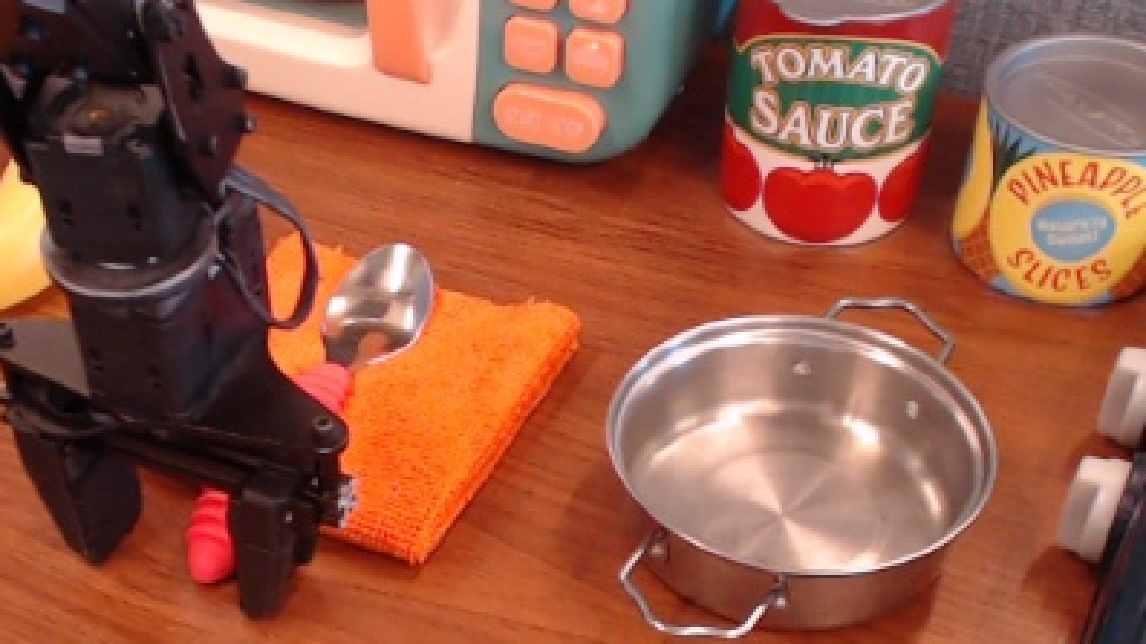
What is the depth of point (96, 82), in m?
0.344
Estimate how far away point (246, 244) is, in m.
0.421
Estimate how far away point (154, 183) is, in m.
0.373
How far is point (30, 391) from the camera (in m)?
0.449
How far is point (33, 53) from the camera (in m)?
0.330
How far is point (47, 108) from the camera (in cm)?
37.5
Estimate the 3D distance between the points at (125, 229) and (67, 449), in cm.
8.4
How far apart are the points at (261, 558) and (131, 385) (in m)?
0.054
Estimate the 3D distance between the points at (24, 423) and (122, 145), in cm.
10.4
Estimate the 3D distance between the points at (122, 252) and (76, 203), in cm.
1.5
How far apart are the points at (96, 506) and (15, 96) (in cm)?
12.7
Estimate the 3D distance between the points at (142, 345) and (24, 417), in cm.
5.8
